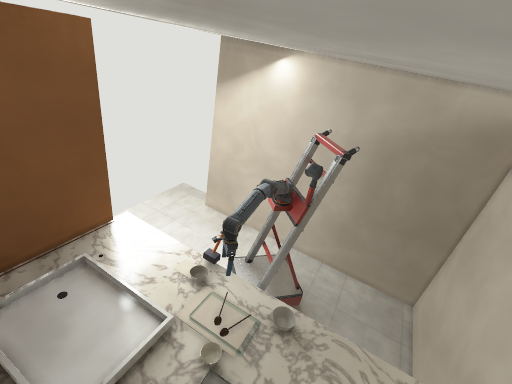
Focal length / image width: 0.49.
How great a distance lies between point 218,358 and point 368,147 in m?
2.077

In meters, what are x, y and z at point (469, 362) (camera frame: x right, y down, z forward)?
(1.225, 0.978, 1.506)

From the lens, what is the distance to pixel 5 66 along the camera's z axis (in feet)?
3.357

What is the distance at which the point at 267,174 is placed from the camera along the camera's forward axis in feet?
9.950

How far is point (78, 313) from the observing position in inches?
45.90

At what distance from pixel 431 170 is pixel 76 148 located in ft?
8.436

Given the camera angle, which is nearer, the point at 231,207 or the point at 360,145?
the point at 360,145

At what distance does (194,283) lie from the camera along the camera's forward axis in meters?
1.431

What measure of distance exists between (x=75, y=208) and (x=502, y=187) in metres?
2.932

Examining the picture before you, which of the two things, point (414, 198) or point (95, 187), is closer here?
point (95, 187)

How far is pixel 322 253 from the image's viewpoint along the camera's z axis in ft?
10.002

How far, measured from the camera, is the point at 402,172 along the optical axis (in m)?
2.336

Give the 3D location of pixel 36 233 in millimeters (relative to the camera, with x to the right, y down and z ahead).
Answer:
(-1140, 215, 1363)

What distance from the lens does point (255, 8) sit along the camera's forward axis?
0.676 feet

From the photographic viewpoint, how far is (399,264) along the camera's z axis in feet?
8.686

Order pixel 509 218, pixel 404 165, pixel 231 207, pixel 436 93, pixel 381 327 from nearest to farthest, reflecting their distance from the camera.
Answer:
pixel 509 218 < pixel 436 93 < pixel 404 165 < pixel 381 327 < pixel 231 207

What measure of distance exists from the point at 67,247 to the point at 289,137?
6.850 ft

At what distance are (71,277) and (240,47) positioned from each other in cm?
244.0

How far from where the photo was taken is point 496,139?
195.0 cm

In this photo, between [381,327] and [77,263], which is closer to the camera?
[77,263]

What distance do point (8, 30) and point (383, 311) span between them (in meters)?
3.292

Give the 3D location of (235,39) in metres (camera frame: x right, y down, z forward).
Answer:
(-0.207, -1.540, 2.650)

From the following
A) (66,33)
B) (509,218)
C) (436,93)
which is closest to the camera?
(66,33)
